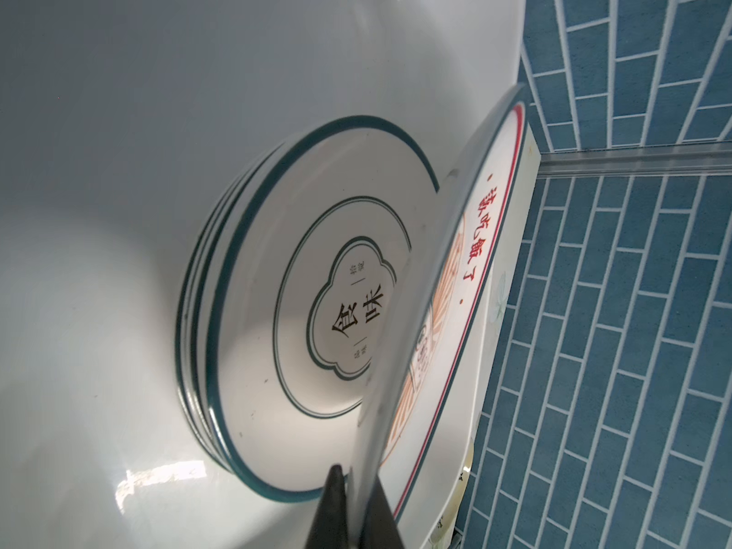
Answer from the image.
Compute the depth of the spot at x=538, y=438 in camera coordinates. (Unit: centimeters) 58.6 cm from the camera.
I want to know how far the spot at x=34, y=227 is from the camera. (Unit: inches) 3.5 in, roughly.
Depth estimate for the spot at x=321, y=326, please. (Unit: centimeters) It's about 14.6 cm away.
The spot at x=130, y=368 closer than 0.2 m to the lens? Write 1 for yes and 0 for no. 1
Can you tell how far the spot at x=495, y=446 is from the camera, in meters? Roughly 0.626 m.
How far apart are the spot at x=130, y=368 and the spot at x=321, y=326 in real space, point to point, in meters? About 0.078 m, straight-line.
